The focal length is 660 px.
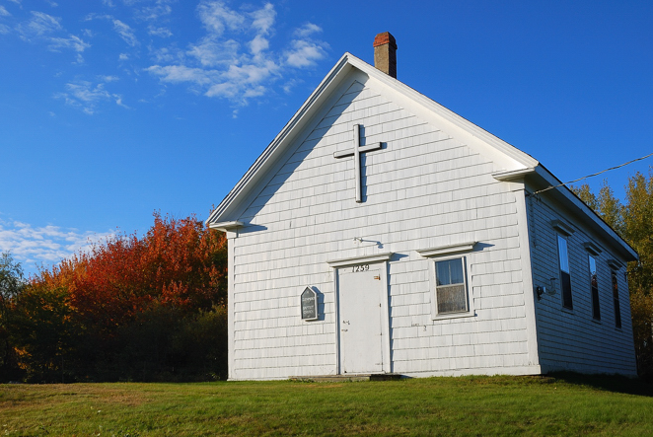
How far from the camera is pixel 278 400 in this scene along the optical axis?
10433 millimetres

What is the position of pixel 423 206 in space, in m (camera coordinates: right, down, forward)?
(2.20, -0.27, 14.93)

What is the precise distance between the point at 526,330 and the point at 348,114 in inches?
269

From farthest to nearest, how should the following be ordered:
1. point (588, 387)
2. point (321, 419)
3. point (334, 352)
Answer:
point (334, 352) > point (588, 387) > point (321, 419)

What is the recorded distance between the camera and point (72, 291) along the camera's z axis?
30.1 metres

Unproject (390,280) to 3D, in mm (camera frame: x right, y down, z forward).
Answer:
(1452, 1418, 14997)

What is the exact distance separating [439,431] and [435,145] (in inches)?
332

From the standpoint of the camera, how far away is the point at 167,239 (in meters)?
34.2

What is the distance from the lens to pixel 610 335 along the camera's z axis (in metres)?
19.4

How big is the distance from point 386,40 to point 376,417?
38.4ft

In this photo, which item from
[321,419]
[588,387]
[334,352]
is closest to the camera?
[321,419]

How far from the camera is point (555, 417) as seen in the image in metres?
8.50

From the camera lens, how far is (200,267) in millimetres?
31399

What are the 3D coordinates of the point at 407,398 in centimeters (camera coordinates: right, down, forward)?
(129, 285, 1040)

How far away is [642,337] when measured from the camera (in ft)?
100

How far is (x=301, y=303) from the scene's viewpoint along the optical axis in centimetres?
1604

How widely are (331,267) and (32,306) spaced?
1562cm

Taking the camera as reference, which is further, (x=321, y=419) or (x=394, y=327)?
(x=394, y=327)

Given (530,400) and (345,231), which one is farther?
(345,231)

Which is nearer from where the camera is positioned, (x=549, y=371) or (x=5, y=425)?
(x=5, y=425)

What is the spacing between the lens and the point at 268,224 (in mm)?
17047

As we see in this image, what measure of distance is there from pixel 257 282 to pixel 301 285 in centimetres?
133

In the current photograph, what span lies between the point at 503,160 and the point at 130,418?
9.01 meters
